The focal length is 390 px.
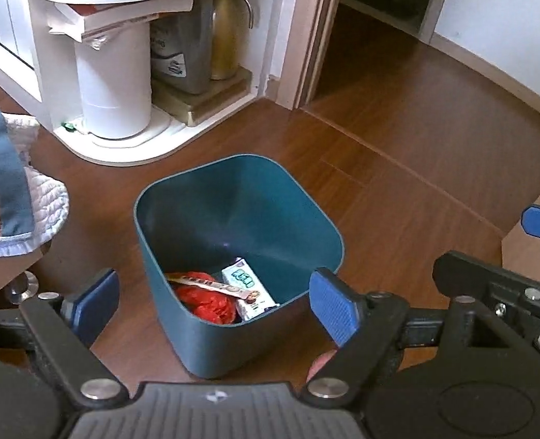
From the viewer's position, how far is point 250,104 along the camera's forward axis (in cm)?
107.3

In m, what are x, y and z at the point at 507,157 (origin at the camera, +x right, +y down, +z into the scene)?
(0.893, -0.199, 1.215)

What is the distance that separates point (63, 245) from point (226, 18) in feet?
2.229

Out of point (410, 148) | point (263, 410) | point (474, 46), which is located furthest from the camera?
point (474, 46)

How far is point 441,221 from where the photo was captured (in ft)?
3.191

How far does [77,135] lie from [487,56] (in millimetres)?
1792

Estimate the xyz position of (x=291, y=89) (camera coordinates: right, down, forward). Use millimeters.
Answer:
(68, -374, 1076)

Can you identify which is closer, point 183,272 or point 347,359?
point 347,359

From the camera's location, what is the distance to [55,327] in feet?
0.247

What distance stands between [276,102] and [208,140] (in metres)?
0.282

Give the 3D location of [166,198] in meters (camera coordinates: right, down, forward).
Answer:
(-0.159, -0.031, 0.577)

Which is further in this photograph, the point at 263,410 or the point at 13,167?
the point at 13,167

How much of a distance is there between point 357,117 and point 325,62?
11.63 inches

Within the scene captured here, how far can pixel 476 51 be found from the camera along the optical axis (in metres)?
1.552

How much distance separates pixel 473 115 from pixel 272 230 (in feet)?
3.620

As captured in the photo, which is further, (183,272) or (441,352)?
(183,272)

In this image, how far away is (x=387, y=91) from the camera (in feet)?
4.138

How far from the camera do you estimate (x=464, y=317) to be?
8.7 centimetres

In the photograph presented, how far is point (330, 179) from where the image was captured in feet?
3.193

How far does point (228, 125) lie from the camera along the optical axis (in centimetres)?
101.1

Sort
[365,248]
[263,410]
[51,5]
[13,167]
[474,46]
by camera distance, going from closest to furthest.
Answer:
[263,410]
[13,167]
[51,5]
[365,248]
[474,46]

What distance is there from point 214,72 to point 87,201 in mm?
485

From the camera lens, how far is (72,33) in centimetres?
61.6
